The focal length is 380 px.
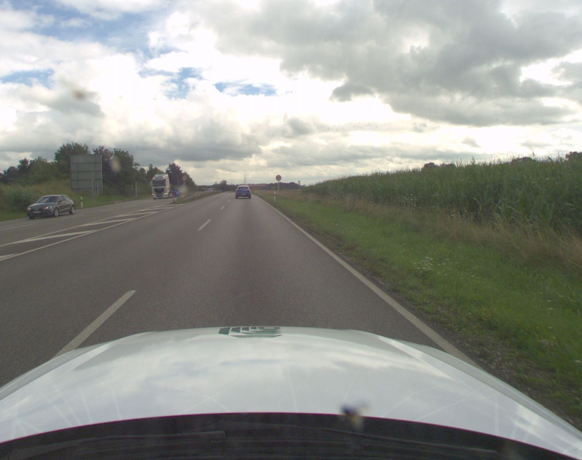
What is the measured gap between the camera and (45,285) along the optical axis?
5749 mm

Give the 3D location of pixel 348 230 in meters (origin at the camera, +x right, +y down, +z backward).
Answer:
(1.80, -0.03, -12.88)

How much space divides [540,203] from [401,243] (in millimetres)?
4058

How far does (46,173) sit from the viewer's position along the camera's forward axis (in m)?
58.8

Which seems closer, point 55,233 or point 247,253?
point 247,253

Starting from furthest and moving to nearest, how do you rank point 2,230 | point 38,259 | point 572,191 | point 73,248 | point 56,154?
point 56,154, point 2,230, point 572,191, point 73,248, point 38,259

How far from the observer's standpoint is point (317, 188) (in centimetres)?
3645

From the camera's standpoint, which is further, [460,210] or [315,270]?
[460,210]

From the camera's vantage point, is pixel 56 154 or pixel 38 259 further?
pixel 56 154

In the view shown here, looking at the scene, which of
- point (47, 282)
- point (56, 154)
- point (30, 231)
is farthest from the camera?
point (56, 154)

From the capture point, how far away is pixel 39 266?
23.6ft

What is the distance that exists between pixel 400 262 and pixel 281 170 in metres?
34.6

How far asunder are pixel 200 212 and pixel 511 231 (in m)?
16.3

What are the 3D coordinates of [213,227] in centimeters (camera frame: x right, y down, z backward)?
(-295, -11, -1386)

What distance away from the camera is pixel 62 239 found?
35.7 ft

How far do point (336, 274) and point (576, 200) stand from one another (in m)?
7.52

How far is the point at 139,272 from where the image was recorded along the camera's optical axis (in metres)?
6.61

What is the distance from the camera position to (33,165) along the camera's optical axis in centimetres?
5150

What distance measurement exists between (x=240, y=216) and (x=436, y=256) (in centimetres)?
1191

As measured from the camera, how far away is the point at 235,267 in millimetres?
7055

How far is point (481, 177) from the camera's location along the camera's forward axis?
13189mm

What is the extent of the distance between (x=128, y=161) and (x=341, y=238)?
68763mm

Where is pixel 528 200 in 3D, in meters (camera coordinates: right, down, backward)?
(5.64, -0.78, -9.90)
